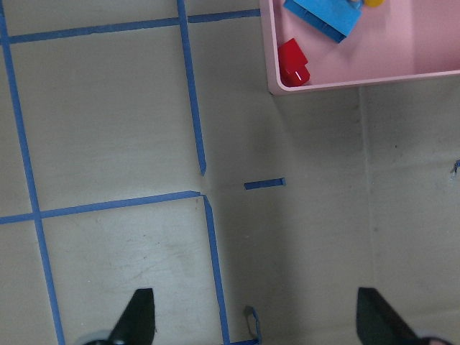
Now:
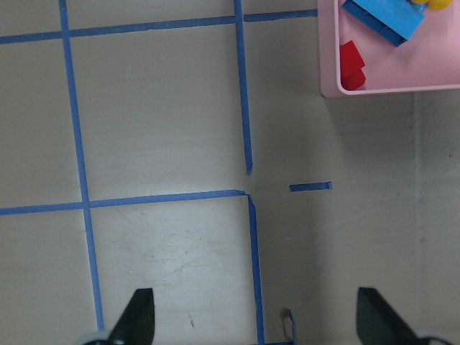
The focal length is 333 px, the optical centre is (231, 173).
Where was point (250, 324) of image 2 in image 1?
[214, 325]
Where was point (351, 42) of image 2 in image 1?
[292, 40]
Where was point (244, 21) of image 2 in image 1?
[188, 22]
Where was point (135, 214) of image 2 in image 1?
[89, 222]
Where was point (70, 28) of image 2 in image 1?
[9, 34]
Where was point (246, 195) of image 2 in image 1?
[201, 196]
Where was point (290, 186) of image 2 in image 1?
[245, 184]
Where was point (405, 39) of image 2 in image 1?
[345, 36]
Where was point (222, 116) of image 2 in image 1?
[172, 118]
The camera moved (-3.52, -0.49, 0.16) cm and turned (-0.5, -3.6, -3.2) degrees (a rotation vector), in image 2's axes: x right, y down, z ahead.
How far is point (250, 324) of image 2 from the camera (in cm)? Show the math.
Match in image 1: (214, 325)
Lens distortion: small
Without the rotation = (214, 325) rotated by (0.5, 3.6, 3.2) degrees = (227, 321)
Shift in x = 227 − 250 = -23 px
Pixels from centre = 227 − 231 = -4 px
Depth = (focal length × move right − pixels from centre × move ahead) / shift = (333 × (-3.52) − (-4) × 0.16) / (-23) = (-1172.16 − (-0.64)) / (-23) = -1171.52 / (-23) = 50.9 cm
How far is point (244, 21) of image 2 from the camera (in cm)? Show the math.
Match in image 1: (188, 22)
Lens distortion: small
Without the rotation = (188, 22) rotated by (0.5, 3.6, 3.2) degrees = (218, 18)
Shift in x = 218 − 244 = -26 px
Pixels from centre = 218 − 231 = -13 px
Depth = (focal length × move right − pixels from centre × move ahead) / shift = (333 × (-3.52) − (-13) × 0.16) / (-26) = (-1172.16 − (-2.08)) / (-26) = -1170.08 / (-26) = 45.0 cm
